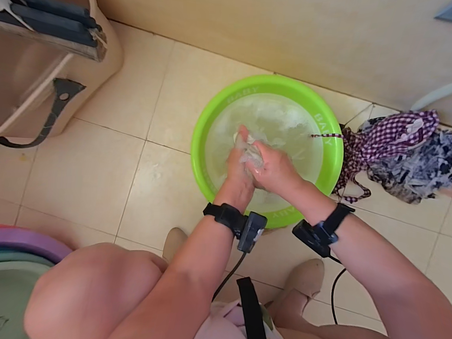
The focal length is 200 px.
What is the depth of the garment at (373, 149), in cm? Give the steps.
Edges: (326, 137), (434, 110)
Physical size: about 28.7 cm
Apparent size = sqrt((434 - 326)^2 + (137 - 110)^2) = 111 px
Distance from the camera = focal length * physical size / apparent size = 200 * 28.7 / 111 = 51.7 cm
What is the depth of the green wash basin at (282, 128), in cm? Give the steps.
Edges: (270, 75), (270, 229)
Physical size: about 40.1 cm
Apparent size = 229 - 75 = 154 px
Distance from the camera = focal length * physical size / apparent size = 200 * 40.1 / 154 = 52.1 cm
